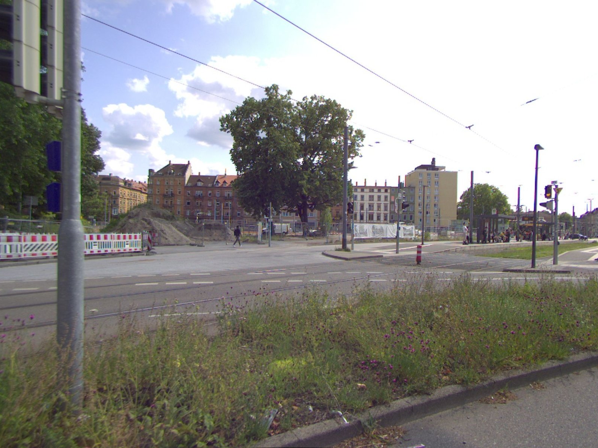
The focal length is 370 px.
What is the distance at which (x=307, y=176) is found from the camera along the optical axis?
4965 cm

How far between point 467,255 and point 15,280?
19041mm

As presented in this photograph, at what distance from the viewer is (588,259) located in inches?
696

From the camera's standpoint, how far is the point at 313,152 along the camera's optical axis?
58.3m

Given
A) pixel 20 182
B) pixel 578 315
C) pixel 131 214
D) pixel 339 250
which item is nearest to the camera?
pixel 578 315

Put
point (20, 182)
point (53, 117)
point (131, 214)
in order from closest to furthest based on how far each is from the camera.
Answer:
point (53, 117), point (20, 182), point (131, 214)

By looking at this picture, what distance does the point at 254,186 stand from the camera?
175ft

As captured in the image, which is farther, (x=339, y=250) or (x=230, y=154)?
(x=230, y=154)

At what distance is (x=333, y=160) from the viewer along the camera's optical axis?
170 ft

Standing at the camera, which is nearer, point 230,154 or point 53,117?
point 53,117

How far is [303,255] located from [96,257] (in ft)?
31.3

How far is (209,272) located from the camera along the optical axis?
35.3 ft

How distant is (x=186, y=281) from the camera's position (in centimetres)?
910

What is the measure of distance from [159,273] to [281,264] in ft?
14.6

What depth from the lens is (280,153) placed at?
166 feet

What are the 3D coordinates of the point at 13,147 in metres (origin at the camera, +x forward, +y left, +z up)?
(27.53, 21.60, 5.55)

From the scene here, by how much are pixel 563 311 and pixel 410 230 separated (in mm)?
44709

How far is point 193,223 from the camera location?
43827 mm

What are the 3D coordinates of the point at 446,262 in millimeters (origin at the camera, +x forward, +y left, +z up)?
(15577, -6221, -1564)

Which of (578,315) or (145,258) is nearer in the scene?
(578,315)

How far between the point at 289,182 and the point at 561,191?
38334 millimetres

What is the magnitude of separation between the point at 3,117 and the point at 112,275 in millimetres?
20284

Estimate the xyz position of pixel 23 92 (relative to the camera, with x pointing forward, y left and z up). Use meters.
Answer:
(2.31, 1.74, 0.80)
